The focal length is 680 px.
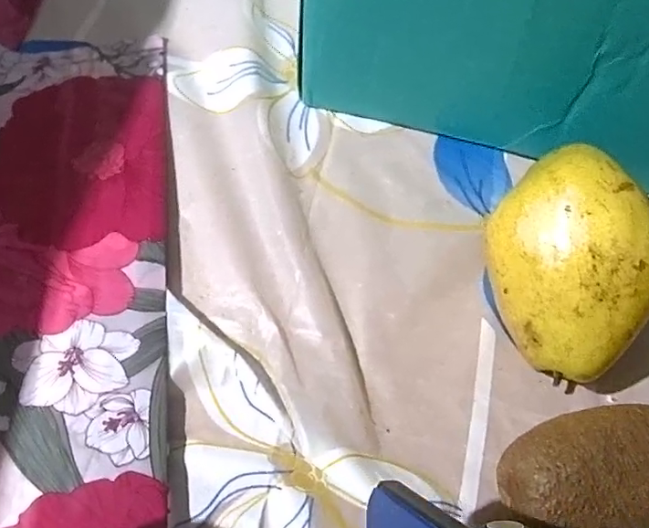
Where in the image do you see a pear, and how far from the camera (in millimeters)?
(577, 264), 190 millimeters

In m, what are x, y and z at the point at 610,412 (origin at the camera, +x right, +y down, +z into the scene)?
(0.085, 0.040, 0.183)

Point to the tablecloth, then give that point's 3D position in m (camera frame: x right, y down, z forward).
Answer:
(350, 289), at (0.009, 0.008, 0.233)

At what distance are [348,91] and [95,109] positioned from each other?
103 mm

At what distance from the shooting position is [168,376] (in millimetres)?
206

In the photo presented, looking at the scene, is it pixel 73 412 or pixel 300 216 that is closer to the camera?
pixel 73 412

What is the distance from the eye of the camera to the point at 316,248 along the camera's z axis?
0.241 m

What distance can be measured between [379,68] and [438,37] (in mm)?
29

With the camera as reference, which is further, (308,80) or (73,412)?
(308,80)

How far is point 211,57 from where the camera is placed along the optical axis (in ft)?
0.940

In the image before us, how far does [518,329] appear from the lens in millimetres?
210

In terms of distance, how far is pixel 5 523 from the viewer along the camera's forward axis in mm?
175

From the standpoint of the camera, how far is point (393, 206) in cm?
25.4

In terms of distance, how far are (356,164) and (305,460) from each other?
117mm

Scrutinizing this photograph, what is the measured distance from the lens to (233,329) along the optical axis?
22.0cm

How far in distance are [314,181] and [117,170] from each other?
7.4 cm

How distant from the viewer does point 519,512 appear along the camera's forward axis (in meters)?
0.177

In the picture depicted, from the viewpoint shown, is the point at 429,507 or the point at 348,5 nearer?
the point at 429,507

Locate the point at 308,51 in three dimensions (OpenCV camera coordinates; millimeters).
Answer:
(-3, -81, 253)

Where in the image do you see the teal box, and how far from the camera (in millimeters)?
(577, 41), 220 millimeters
